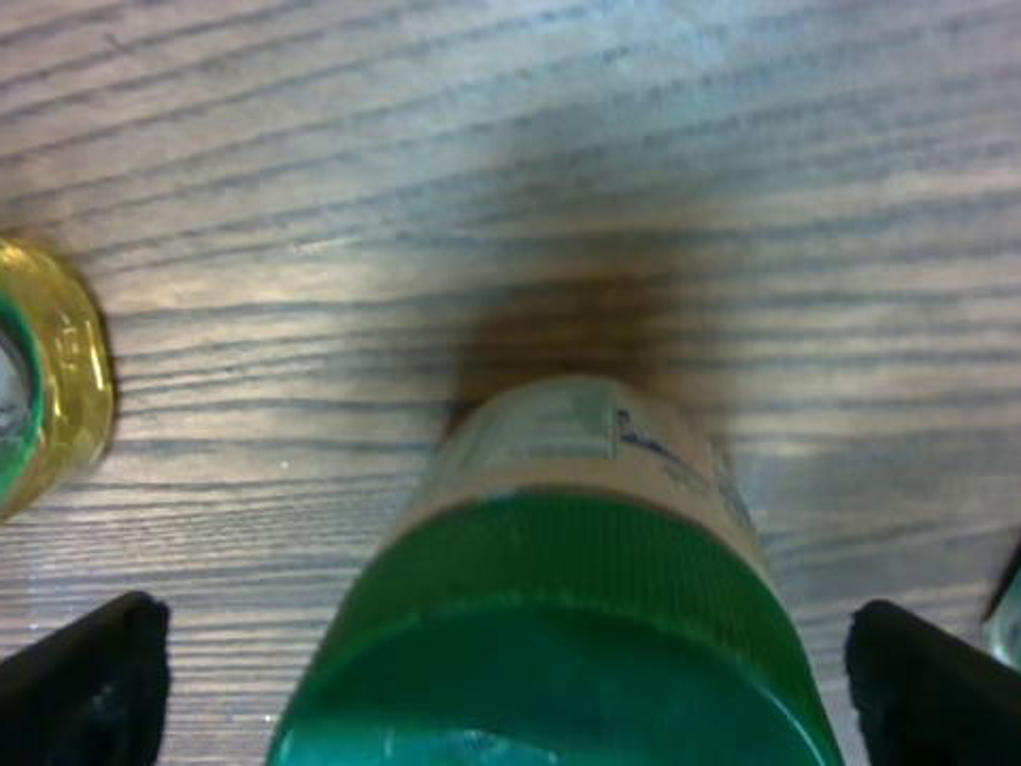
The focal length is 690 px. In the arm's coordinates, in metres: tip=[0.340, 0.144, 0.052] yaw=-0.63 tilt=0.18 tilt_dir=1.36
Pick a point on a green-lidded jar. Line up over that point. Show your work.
Green-lidded jar: at (562, 630)
Going straight down, the gripper lands at: (546, 467)
Offset right in the picture ≈ 0.006 m
Offset up in the picture ≈ 0.017 m (measured in the arm's xy plane; from this camera angle, the point appears below the landing spot)
Picture right, in the arm's axes = (cos(yaw), sin(yaw)) = (cos(-0.63), sin(-0.63)) = (0.808, -0.589)
Picture up, in the arm's axes = (-sin(yaw), cos(yaw)) = (0.589, 0.808)
Move = offset right × picture right + offset up × picture up = 0.006 × (0.808, -0.589) + 0.017 × (0.589, 0.808) = (0.015, 0.010) m
Target = tip + move = (0.340, 0.144) + (0.015, 0.010) = (0.355, 0.154) m
Length of the move = √(0.015² + 0.010²) = 0.018 m
Lined up to begin with (within 0.02 m)? 0.018 < 0.02, so yes
